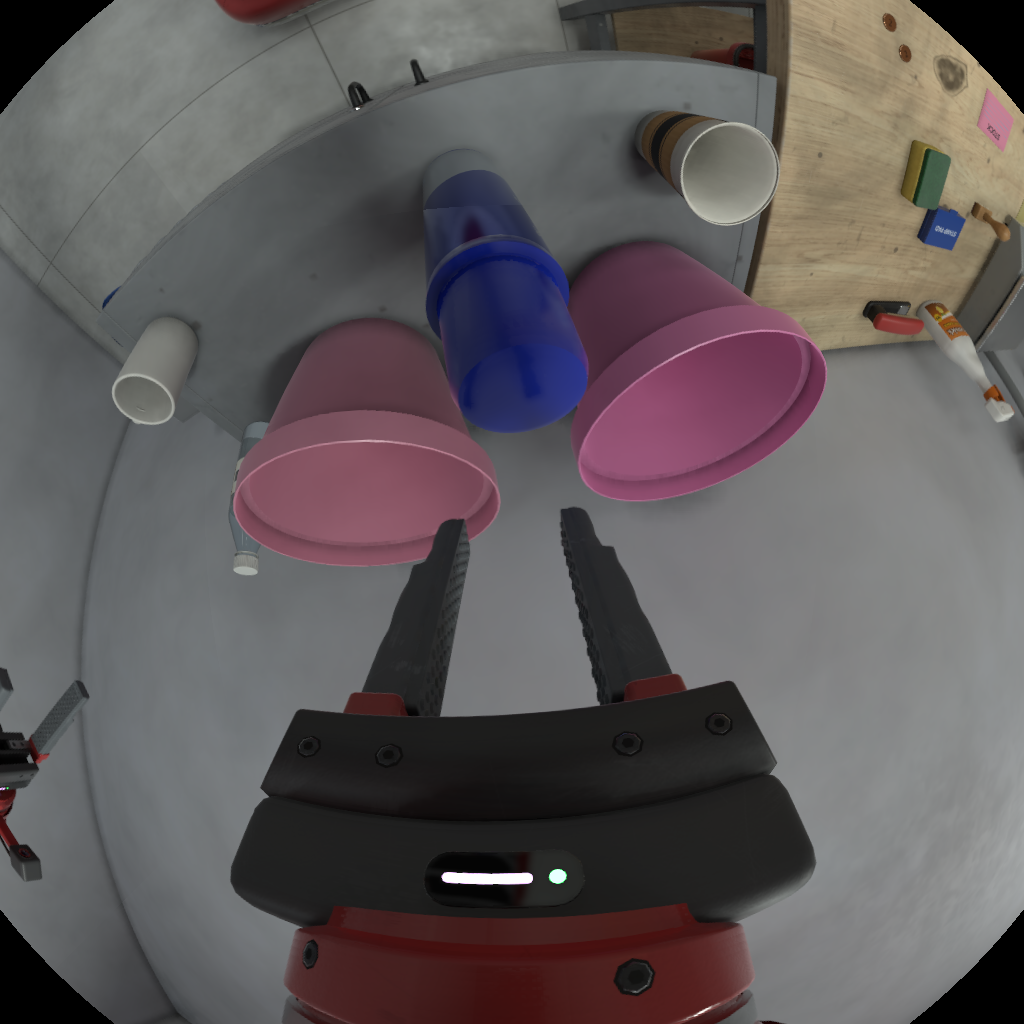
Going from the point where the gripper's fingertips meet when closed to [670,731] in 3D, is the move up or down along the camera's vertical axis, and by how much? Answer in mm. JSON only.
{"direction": "down", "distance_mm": 26}

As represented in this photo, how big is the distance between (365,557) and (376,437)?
0.852 ft

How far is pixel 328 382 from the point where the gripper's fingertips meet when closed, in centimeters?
23.1

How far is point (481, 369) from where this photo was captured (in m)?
0.124

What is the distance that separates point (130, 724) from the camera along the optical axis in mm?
520

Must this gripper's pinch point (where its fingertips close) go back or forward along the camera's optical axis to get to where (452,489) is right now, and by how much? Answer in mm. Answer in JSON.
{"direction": "forward", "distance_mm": 293}

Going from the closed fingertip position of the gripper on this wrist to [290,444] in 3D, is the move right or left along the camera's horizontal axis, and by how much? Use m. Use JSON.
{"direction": "left", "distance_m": 0.157}

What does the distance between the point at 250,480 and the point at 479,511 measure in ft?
0.812

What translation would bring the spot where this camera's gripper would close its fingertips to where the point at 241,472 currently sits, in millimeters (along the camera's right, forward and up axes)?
(-221, 96, 40)

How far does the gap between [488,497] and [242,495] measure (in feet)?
0.843

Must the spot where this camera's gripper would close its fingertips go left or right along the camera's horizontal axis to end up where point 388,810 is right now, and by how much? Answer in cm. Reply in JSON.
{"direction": "left", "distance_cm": 1.8}

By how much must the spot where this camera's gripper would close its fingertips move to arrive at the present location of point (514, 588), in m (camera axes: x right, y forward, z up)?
(0.002, 0.311, -0.087)

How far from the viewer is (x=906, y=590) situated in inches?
13.54

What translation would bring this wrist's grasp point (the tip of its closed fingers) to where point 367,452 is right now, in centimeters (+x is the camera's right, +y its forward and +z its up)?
(-19.7, 33.3, 8.9)

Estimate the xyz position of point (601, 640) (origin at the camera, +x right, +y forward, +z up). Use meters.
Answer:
(0.021, 0.087, -0.030)

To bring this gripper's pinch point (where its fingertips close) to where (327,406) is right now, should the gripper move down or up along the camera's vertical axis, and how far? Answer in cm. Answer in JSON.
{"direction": "up", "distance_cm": 9.0}

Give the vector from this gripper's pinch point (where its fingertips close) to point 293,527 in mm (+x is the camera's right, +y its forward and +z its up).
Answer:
(-254, 236, -10)

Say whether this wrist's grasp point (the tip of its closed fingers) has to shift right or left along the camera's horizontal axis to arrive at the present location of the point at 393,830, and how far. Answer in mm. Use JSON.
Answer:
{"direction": "left", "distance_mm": 17}

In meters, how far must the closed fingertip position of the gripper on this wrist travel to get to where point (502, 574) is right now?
0.329

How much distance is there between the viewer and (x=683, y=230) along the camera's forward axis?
0.316m
